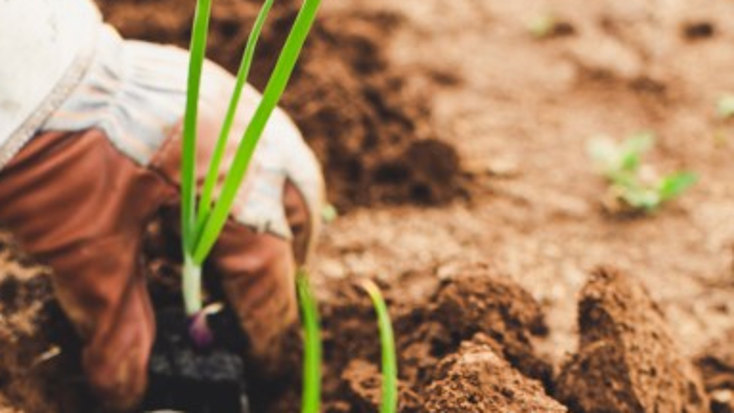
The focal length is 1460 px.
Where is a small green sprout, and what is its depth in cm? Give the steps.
Pixel: (635, 174)
Edges: (589, 146), (675, 197)
Span in the image = sqrt((675 - 589)^2 + (197 - 146)^2) = 100 px
Physical span ≈ 5.7 cm
Depth = focal length * physical span / span in the image = 1460 * 5.7 / 100 = 83.2 cm
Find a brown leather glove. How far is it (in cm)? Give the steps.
Pixel: (136, 186)
Edges: (64, 106), (285, 369)
Span in the image = sqrt((285 - 64)^2 + (369 - 106)^2) = 344 px
Physical span ≈ 14.5 cm
Depth = focal length * physical span / span in the image = 1460 * 14.5 / 344 = 61.5 cm
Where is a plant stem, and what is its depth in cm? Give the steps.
Pixel: (192, 285)
Edges: (190, 255), (192, 314)
Span in the image = sqrt((192 - 190)^2 + (314 - 255)^2) = 59 px
Physical span ≈ 2.6 cm
Depth = focal length * physical span / span in the image = 1460 * 2.6 / 59 = 64.3 cm
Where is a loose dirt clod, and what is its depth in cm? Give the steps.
Pixel: (482, 316)
Edges: (411, 312), (545, 331)
Span in the image = sqrt((545 - 411)^2 + (331 - 312)^2) = 135 px
Physical span ≈ 6.0 cm
Depth = focal length * physical span / span in the image = 1460 * 6.0 / 135 = 64.9 cm
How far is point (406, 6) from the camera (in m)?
1.00
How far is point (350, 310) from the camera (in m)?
0.71
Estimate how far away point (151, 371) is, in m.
0.65
